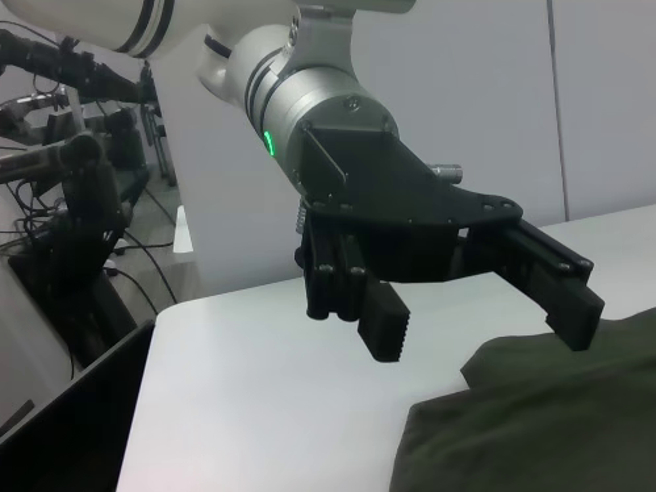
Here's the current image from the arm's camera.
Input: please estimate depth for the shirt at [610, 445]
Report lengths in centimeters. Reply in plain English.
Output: The shirt at [610, 445] has a depth from the camera of 42.7 cm.
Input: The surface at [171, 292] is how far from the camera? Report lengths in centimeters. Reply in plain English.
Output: Measured from the camera, the surface at [171, 292] is 224.6 cm away.
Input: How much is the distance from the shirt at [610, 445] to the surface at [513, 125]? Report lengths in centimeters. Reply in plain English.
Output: The shirt at [610, 445] and the surface at [513, 125] are 47.3 cm apart.
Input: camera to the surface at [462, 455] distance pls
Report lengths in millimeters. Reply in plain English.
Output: Relative to the camera, the surface at [462, 455] sits at a depth of 440 mm.
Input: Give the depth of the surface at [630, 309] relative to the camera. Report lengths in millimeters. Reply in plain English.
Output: The surface at [630, 309] appears at a camera distance of 597 mm.
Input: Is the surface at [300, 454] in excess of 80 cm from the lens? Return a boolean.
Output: False
